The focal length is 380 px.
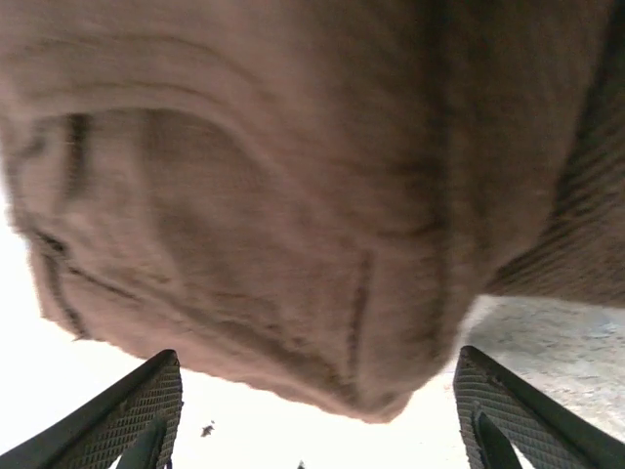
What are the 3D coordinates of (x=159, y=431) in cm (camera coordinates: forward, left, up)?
(8.4, 3.4, -4.3)

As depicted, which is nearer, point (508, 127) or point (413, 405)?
point (508, 127)

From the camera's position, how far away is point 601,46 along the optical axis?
4.7cm

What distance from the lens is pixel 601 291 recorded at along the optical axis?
6.5cm

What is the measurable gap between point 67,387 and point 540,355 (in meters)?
0.245

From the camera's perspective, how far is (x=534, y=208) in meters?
0.062

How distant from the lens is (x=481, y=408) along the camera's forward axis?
80 mm

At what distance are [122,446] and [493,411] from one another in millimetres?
71

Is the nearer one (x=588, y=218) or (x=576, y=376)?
(x=588, y=218)

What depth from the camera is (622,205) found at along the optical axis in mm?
55

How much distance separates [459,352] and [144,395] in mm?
73

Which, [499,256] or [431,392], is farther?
[431,392]

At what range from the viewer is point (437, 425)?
13.0 centimetres

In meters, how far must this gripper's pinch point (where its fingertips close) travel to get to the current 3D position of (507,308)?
0.046

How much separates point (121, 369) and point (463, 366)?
222mm

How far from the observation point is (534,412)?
6.2cm

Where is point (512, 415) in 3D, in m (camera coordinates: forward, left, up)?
(0.068, -0.036, -0.032)

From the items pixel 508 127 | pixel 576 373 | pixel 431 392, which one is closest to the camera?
pixel 508 127

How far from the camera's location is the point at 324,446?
231 millimetres

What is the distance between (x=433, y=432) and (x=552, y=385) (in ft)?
0.205

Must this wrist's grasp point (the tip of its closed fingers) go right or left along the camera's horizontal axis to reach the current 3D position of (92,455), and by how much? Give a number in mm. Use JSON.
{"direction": "left", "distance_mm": 37}

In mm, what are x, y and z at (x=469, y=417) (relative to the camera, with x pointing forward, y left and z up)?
(87, -36, -41)

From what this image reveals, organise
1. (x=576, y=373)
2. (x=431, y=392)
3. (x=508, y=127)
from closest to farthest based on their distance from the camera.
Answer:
(x=508, y=127) < (x=576, y=373) < (x=431, y=392)

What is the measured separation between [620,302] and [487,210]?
1.10 inches

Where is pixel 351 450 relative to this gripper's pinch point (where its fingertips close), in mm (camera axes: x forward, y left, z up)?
(111, -20, -83)

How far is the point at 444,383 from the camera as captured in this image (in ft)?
0.367

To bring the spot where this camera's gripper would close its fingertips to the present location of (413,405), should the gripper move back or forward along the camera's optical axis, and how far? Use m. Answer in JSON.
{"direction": "forward", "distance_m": 0.037}
